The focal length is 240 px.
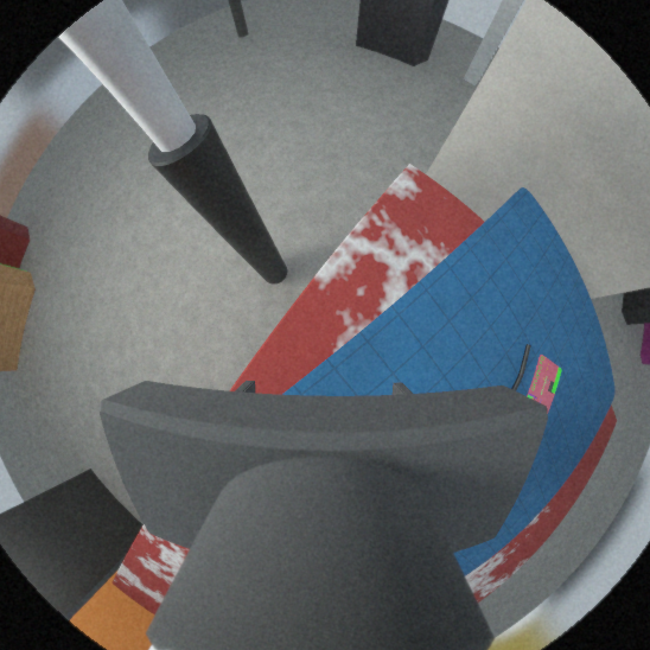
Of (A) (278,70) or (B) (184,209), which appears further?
(A) (278,70)

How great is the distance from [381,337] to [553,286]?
0.773 feet

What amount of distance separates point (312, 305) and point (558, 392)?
310 mm

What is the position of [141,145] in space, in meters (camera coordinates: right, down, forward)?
(-1.104, -1.082, 0.879)

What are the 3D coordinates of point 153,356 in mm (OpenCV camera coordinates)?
(-692, 128, 810)

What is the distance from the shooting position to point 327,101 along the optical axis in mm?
884

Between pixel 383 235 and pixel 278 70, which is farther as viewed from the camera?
pixel 278 70

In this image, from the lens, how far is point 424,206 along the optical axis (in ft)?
0.671

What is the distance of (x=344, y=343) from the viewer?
197 millimetres

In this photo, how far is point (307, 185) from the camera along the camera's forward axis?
2.786 feet

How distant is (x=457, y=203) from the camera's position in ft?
0.674

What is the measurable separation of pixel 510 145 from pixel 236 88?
151.9cm

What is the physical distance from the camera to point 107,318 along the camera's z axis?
32.22 inches

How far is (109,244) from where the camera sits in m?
0.840

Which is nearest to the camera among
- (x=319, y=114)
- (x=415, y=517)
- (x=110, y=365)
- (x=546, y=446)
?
(x=415, y=517)

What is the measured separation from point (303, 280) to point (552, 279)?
2.377ft

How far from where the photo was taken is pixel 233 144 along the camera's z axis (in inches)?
34.11

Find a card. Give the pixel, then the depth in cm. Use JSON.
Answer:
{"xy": [545, 382], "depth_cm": 19.2}
